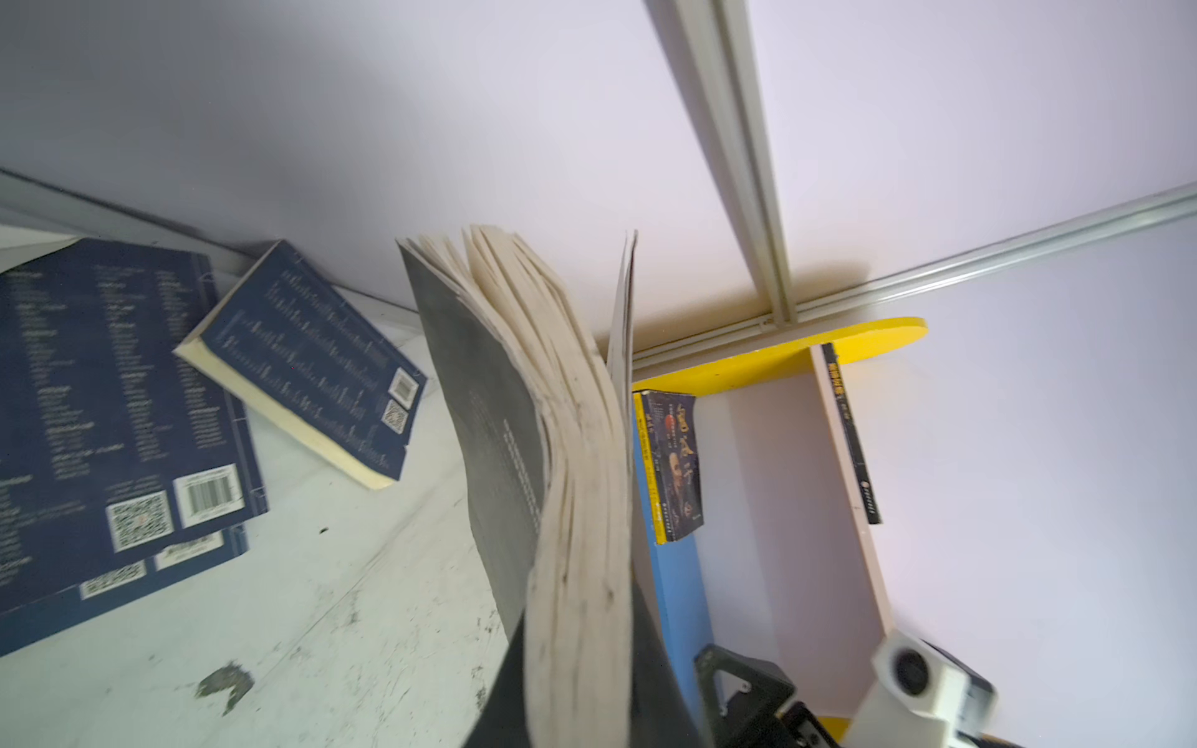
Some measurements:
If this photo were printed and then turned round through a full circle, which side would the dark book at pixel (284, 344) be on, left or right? left
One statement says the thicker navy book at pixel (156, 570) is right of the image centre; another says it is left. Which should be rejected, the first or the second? the first
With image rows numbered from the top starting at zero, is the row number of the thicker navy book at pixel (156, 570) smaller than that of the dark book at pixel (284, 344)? no
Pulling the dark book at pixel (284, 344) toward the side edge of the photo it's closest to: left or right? left
